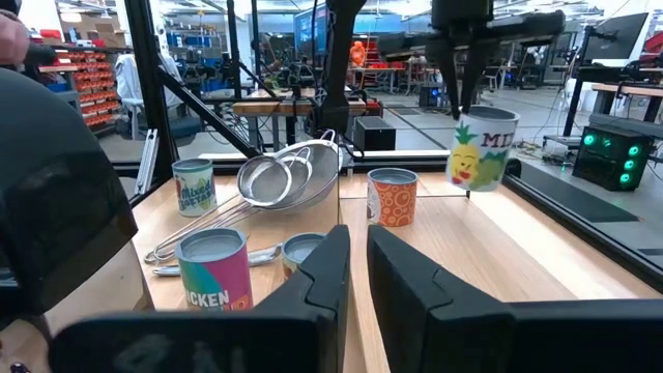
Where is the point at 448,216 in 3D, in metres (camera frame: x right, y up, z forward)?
(0.161, -0.040, 0.457)

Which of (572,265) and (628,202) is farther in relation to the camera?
(628,202)

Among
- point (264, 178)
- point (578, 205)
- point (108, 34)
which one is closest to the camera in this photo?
point (264, 178)

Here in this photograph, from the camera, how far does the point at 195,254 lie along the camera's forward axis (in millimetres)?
309

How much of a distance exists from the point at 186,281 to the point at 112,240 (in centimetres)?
18.1

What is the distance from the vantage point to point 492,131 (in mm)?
379

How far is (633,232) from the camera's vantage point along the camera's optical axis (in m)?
2.35

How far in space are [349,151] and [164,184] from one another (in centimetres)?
41.4

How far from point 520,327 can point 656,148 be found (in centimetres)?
431.6

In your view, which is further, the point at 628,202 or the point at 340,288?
the point at 628,202

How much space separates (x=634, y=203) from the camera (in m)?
2.82

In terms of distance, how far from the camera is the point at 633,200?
113.73 inches

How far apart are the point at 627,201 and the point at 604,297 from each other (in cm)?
337.7

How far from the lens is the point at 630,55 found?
10.884 feet

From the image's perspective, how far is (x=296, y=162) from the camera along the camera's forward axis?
591 millimetres

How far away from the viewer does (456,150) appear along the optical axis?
41.4cm

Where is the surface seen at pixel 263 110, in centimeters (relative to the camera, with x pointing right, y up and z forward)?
(-30.4, 35.3, 155.6)
